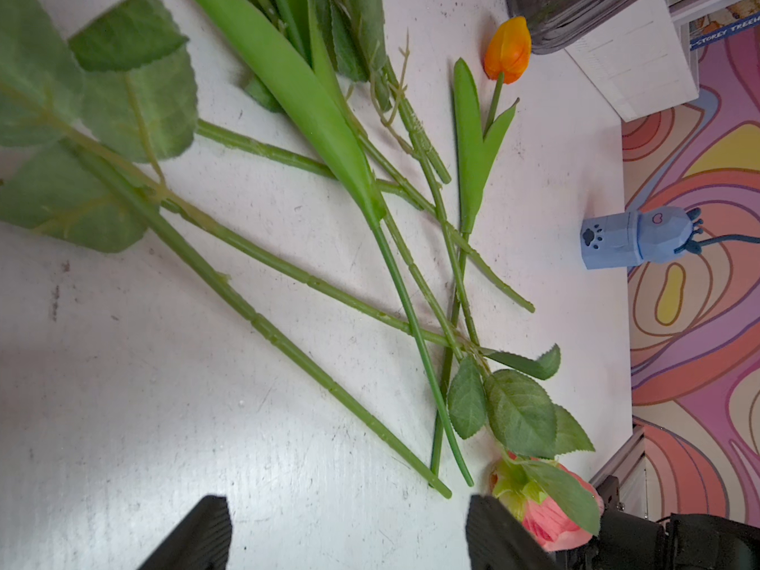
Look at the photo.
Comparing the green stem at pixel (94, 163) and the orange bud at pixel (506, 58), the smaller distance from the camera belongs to the green stem.
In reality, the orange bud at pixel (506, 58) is 32mm wide.
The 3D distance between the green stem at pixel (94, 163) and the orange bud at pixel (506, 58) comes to 305mm.
